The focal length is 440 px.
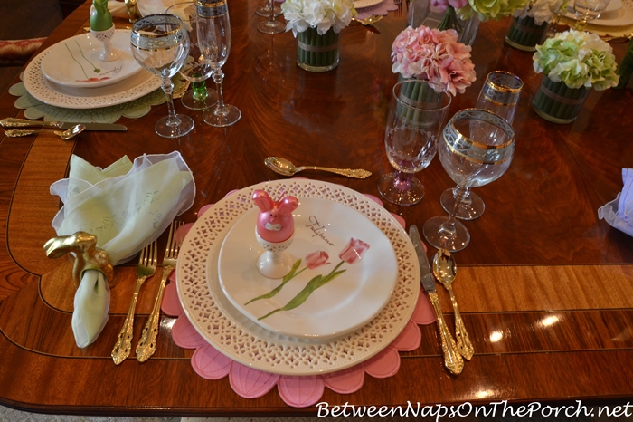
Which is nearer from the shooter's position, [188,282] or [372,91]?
[188,282]

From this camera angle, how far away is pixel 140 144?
0.83 m

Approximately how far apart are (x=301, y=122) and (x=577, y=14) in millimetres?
889

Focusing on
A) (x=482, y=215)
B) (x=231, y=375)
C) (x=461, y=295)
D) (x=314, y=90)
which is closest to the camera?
(x=231, y=375)

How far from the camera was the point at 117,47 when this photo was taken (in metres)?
1.02

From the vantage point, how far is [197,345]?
55 centimetres

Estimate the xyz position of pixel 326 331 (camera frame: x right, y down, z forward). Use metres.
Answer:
(0.01, 0.14, 0.53)

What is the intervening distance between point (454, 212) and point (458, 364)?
0.81 ft

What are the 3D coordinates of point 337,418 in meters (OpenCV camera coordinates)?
(0.05, 0.47, 1.01)

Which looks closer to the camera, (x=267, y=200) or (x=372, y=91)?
(x=267, y=200)

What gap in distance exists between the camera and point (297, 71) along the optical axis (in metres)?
1.06

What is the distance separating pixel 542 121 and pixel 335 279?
651mm

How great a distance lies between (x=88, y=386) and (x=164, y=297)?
13 cm

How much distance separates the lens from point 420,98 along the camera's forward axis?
86cm

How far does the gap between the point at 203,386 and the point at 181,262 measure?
17 centimetres

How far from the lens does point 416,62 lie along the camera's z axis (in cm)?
83

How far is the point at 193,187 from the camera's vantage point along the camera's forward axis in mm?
721

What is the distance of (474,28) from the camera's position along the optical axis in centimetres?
106

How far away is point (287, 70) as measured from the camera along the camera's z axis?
1.06 meters

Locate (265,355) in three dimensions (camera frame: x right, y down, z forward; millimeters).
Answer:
(-60, 170, 522)

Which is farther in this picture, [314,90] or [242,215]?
[314,90]

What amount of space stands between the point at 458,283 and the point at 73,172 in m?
0.62

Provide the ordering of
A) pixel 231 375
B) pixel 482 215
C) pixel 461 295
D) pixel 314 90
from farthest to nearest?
1. pixel 314 90
2. pixel 482 215
3. pixel 461 295
4. pixel 231 375
